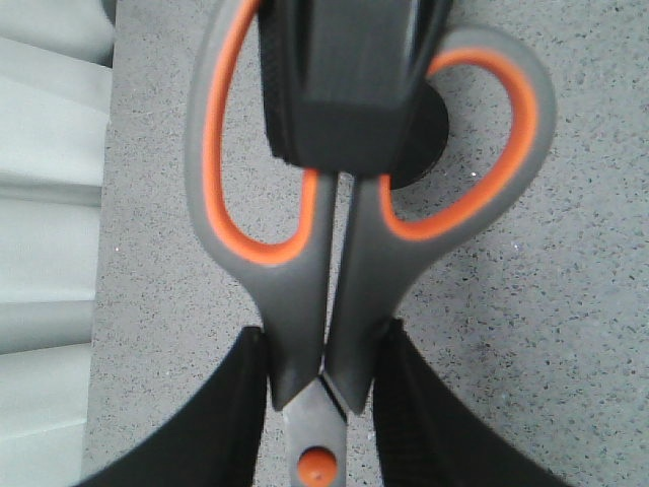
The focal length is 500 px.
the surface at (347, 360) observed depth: 4 in
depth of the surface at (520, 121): 4 in
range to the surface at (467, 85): 13 in
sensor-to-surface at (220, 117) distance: 4 in
